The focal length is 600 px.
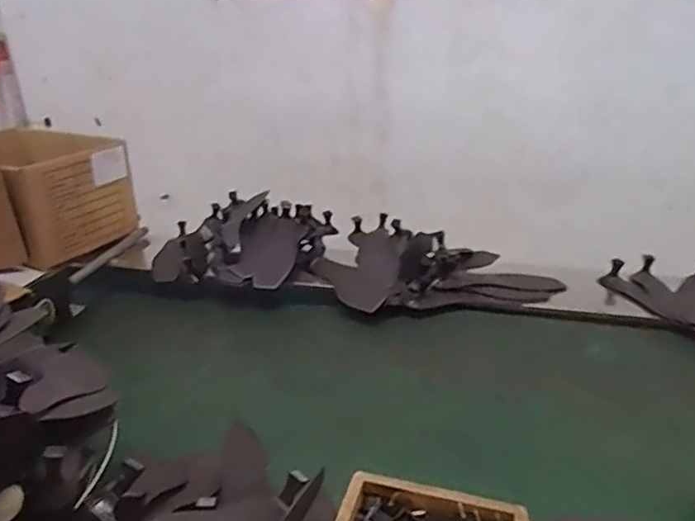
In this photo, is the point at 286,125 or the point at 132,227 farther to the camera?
the point at 286,125

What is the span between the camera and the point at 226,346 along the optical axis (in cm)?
103.0

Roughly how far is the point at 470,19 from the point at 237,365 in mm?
1427

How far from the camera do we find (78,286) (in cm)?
128.6

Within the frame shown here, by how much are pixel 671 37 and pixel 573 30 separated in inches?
10.04

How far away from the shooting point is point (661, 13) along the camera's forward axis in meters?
1.73

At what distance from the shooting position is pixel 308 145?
210.4 centimetres

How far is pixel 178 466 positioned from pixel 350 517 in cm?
26.9

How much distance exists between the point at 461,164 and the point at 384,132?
282 mm

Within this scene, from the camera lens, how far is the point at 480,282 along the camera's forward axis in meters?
1.18

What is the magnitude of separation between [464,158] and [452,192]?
0.519 ft

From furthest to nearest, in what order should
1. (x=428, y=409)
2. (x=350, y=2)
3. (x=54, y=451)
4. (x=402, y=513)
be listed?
1. (x=350, y=2)
2. (x=428, y=409)
3. (x=402, y=513)
4. (x=54, y=451)

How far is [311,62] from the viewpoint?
203.7 cm

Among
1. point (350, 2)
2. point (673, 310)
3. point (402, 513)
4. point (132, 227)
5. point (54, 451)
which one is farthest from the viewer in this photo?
point (350, 2)

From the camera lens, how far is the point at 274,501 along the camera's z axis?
2.024 ft

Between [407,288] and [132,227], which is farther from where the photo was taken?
[132,227]

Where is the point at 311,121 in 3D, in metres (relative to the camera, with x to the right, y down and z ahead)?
(-0.127, -0.484, 2.083)

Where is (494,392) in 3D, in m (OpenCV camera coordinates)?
(0.222, 0.202, 0.938)

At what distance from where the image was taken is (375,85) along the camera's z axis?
2.02 metres

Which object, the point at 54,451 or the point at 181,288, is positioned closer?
the point at 54,451

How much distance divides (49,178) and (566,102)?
147.6cm

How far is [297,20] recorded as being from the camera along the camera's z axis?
196.2 cm

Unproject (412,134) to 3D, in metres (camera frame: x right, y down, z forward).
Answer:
(0.217, -0.428, 2.055)
